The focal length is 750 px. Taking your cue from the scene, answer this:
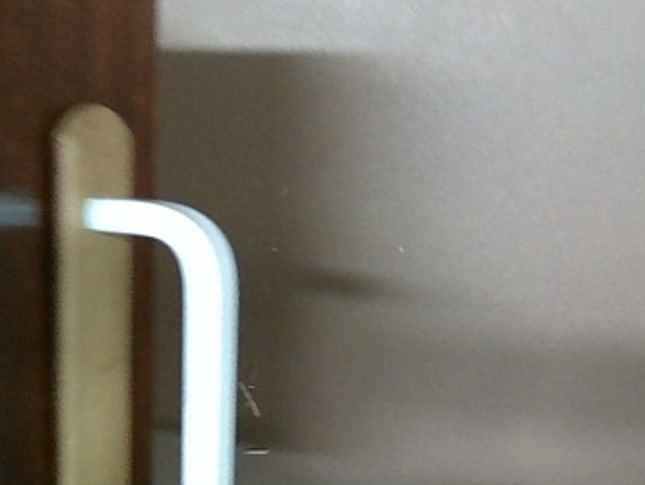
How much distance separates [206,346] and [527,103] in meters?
0.18

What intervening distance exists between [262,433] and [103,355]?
0.542ft

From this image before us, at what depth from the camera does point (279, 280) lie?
327mm

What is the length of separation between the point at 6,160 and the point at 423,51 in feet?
0.62

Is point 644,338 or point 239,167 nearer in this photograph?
point 644,338

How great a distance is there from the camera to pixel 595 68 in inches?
11.21

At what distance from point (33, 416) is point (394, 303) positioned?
176 millimetres

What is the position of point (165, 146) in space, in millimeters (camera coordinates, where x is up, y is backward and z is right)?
(41, -337, -67)

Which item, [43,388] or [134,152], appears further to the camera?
[134,152]

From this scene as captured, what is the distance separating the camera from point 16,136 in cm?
15.8

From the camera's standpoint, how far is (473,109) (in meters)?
0.30

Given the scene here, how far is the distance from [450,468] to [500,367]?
4.9 centimetres

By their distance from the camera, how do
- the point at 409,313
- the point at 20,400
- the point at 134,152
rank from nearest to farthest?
the point at 20,400 → the point at 134,152 → the point at 409,313

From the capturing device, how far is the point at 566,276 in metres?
0.29

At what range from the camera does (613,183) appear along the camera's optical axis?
0.938 feet

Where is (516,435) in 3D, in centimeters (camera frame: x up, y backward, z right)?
(-8.0, -30.4, 8.1)

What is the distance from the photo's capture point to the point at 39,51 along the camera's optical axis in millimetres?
164

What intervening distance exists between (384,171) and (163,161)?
98 millimetres

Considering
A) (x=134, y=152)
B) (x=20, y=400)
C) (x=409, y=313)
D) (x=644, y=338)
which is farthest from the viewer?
(x=409, y=313)

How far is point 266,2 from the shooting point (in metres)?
0.32

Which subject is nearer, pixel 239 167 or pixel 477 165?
pixel 477 165

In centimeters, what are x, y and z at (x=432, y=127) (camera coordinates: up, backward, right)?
(4.7, -30.4, 4.5)

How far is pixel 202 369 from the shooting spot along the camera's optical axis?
6.50 inches
